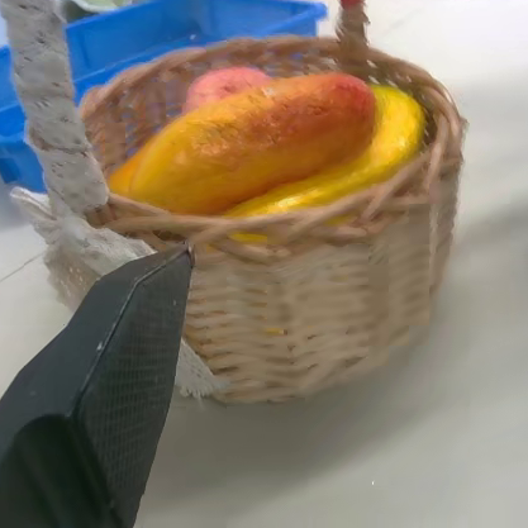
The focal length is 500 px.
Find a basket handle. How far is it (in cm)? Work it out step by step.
Location: (36, 28)
Edges: (13, 73), (68, 59)
Apparent size = sqrt((68 - 13)^2 + (73 - 59)^2) = 57 px
Actual size ≈ 1.7 cm
Distance = focal length * actual size / apparent size = 500 * 1.7 / 57 = 14.9 cm
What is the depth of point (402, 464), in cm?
20.1
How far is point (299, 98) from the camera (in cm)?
21.0
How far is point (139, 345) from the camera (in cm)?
7.3
